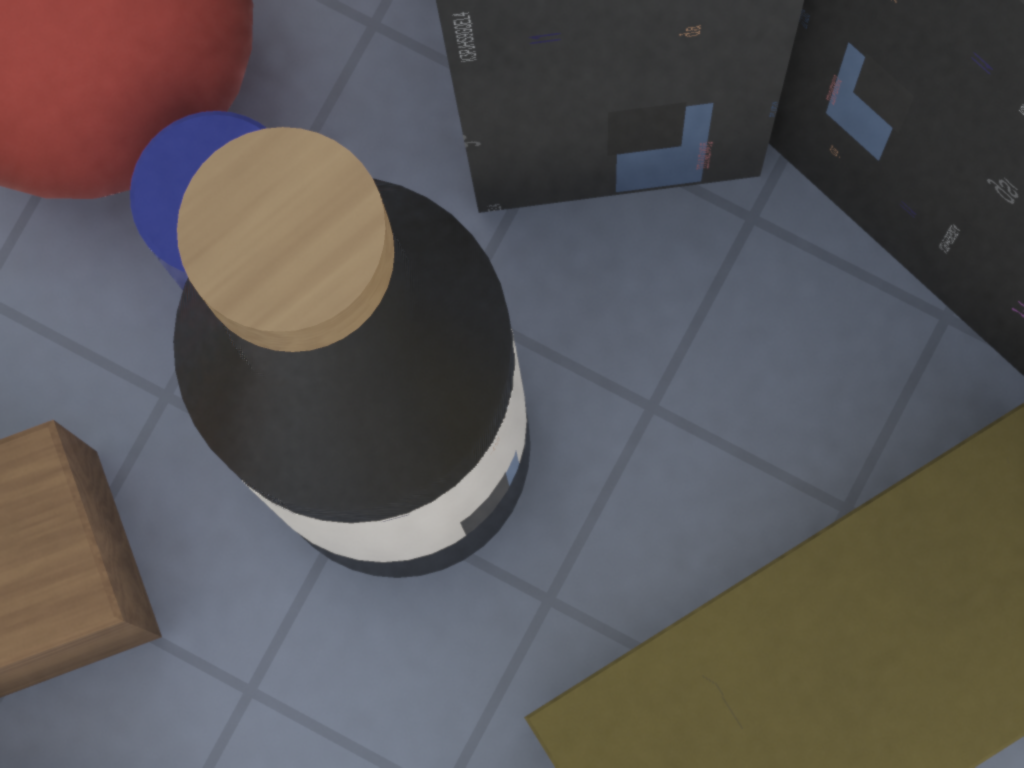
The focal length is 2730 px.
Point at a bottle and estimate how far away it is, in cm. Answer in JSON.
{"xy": [348, 355], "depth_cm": 42.0}
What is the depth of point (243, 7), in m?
0.59
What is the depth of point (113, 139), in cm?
57.6
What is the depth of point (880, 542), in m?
0.57
